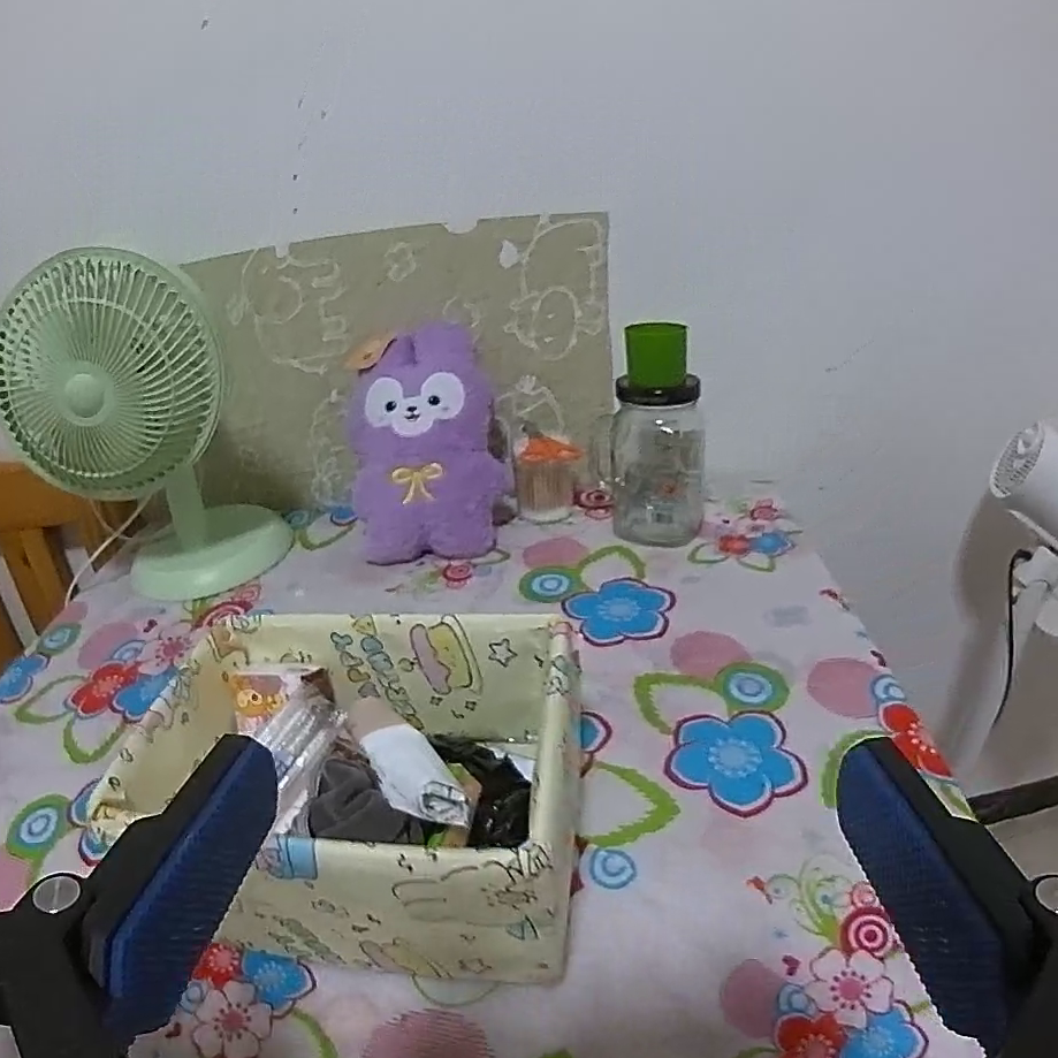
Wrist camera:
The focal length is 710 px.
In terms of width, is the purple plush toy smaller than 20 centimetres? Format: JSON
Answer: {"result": true}
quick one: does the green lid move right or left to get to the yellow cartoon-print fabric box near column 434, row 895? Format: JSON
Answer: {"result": "left"}
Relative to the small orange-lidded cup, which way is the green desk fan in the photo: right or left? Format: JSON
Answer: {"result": "left"}
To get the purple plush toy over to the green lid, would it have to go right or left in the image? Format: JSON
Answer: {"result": "right"}
